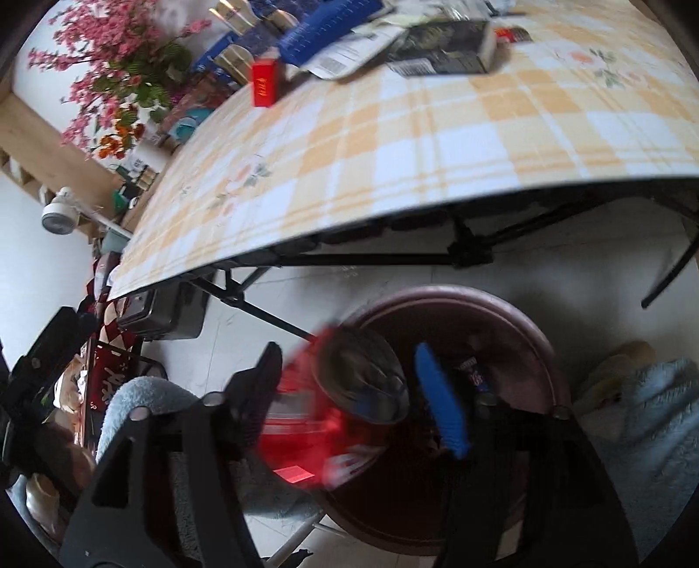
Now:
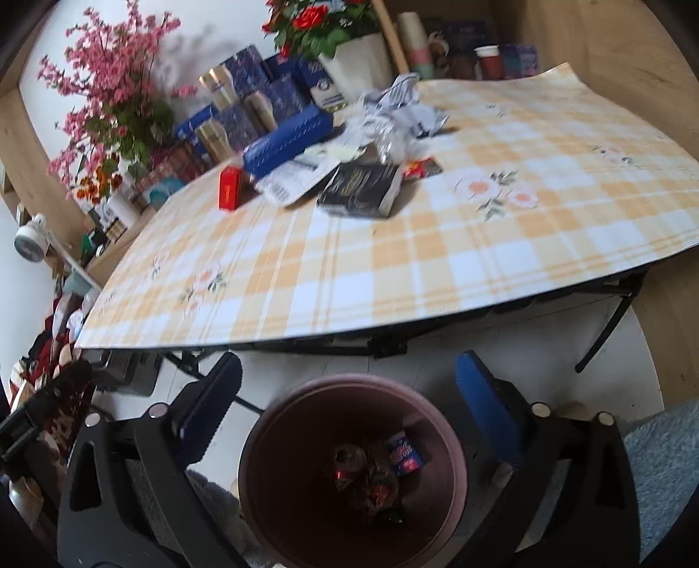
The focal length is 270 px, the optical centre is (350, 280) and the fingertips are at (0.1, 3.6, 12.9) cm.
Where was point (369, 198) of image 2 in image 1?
[462, 47]
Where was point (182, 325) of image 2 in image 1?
[213, 236]
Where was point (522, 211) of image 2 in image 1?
[639, 88]
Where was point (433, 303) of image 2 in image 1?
[594, 163]
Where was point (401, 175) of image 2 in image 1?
[492, 31]
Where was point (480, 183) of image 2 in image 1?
[582, 55]
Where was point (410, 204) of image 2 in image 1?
[510, 63]
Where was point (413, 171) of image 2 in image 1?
[500, 34]
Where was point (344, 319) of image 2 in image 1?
[469, 180]
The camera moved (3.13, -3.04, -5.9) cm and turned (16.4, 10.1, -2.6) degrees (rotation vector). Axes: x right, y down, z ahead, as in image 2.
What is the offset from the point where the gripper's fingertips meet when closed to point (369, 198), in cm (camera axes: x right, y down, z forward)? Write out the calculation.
Same point in image 1: (462, 47)
Lens distortion: too large to triangulate
Depth ~ 19.8 cm
Right of the camera ~ 1.5 cm
Down from the camera ~ -6.2 cm
From the fingertips = (right, down, depth) - fingertips = (1.5, -6.2, 19.8) - (0.1, 3.6, 12.9) = (1.4, -9.8, 6.9) cm
Between the fingers? no
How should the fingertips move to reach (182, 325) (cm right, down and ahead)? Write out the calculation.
Same point in image 1: (213, 236)
Lens distortion: too large to triangulate
Depth ~ 21.1 cm
Right of the camera ~ -15.4 cm
Down from the camera ~ 4.1 cm
From the fingertips = (right, down, depth) - fingertips = (-15.4, 4.1, 21.1) - (0.1, 3.6, 12.9) = (-15.5, 0.5, 8.2) cm
Between the fingers? no
